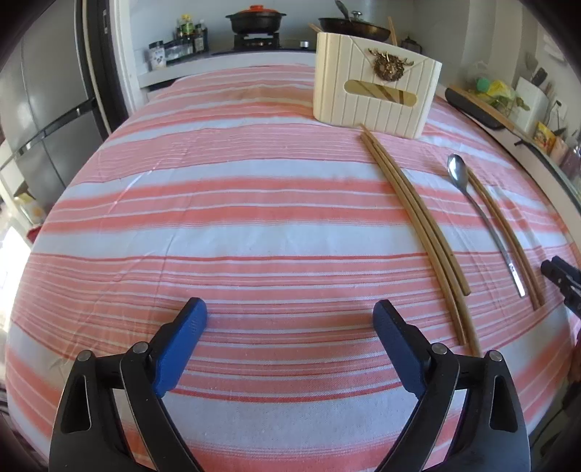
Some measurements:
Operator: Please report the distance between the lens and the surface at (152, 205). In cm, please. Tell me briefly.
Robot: Maybe 16.2 cm.
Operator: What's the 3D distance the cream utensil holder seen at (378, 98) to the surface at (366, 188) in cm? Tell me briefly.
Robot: It comes to 14.4 cm.
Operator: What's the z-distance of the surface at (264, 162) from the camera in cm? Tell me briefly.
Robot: It's about 19.8 cm away.
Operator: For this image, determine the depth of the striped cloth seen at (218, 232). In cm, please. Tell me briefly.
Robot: Roughly 14.7 cm from the viewpoint.
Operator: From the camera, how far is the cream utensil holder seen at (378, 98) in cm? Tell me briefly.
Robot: That's 22.1 cm.
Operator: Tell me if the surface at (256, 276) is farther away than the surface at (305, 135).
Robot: No
